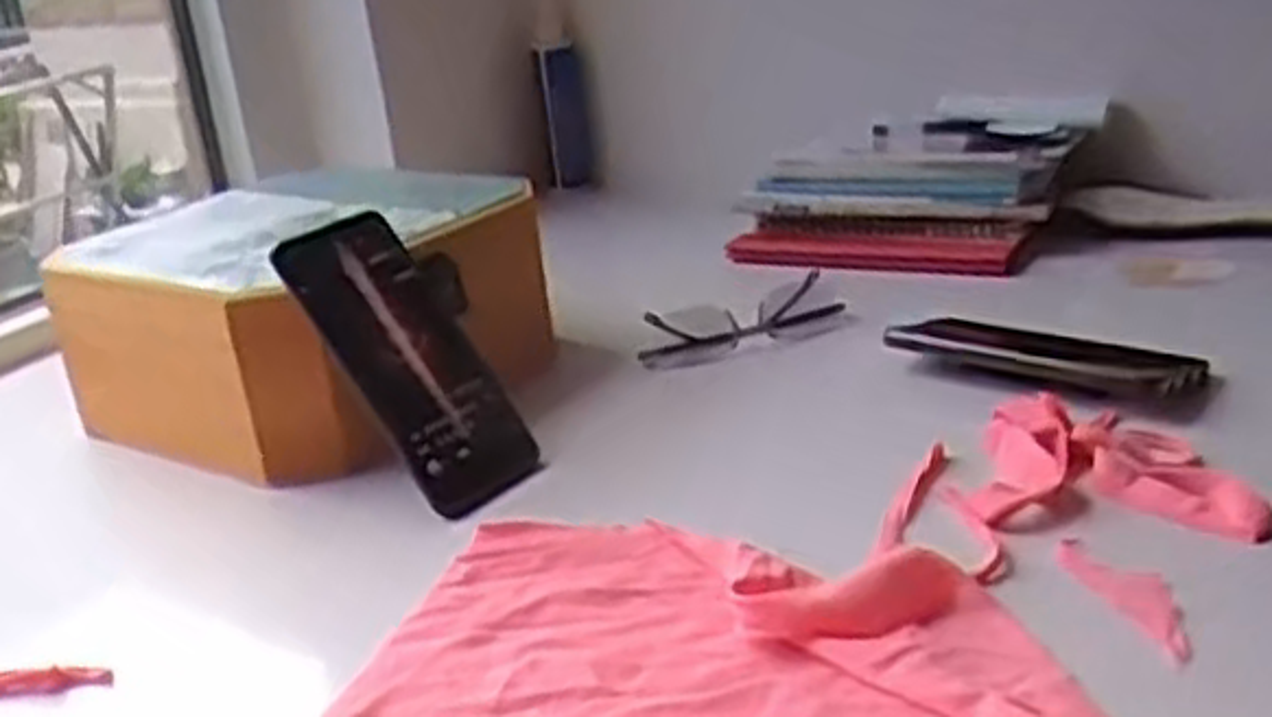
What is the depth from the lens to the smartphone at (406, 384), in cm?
69.1
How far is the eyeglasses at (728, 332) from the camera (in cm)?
88.4
